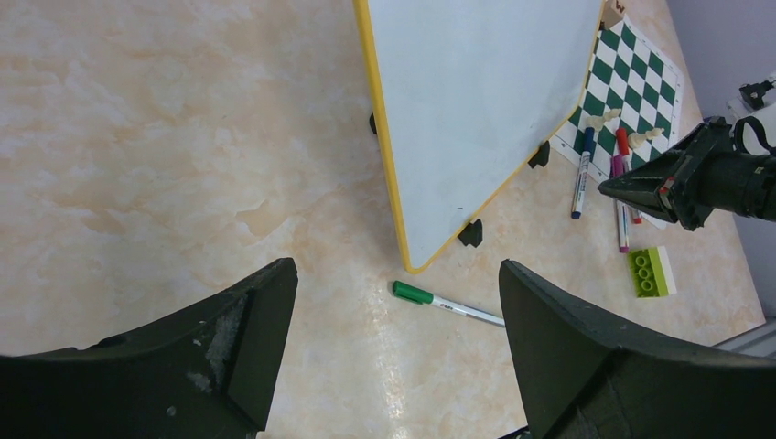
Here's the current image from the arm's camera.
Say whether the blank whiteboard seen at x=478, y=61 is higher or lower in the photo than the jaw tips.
higher
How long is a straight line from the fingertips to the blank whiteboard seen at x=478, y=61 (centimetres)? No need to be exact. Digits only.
21
